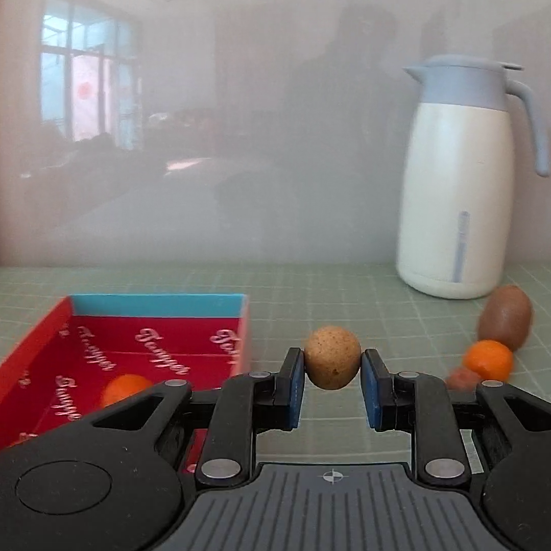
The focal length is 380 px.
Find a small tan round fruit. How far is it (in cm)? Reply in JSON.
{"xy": [332, 348], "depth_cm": 13.5}
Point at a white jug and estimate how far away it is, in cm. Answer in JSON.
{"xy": [459, 170], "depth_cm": 36.1}
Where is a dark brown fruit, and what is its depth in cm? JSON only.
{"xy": [505, 320], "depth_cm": 28.8}
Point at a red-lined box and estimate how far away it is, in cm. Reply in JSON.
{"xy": [93, 338], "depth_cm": 28.7}
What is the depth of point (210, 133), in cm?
45.4
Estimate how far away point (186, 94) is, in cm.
43.4
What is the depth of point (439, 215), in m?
0.379
